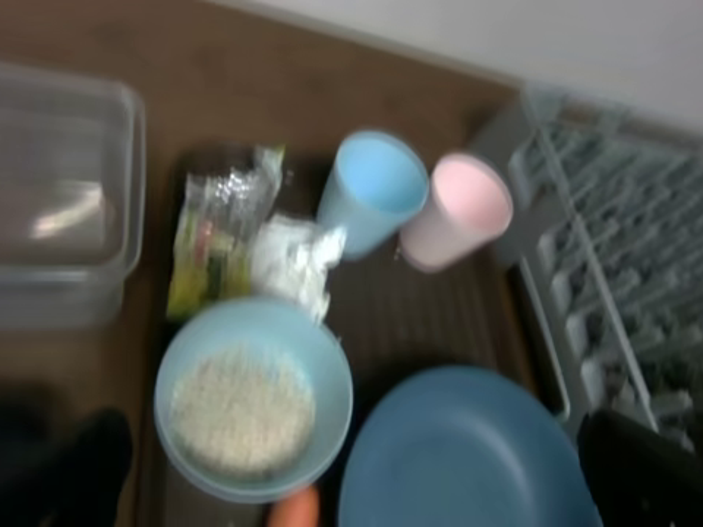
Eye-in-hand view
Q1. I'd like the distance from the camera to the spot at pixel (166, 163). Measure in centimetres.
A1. 39.5 centimetres

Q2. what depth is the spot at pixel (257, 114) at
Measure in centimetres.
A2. 45.6 centimetres

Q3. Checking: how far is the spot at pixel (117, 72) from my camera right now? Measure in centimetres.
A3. 41.9 centimetres

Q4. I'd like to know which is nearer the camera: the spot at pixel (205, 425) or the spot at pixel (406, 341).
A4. the spot at pixel (205, 425)

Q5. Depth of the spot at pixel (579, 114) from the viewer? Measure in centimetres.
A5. 52.8 centimetres

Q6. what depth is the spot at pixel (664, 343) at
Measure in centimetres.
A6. 49.9 centimetres

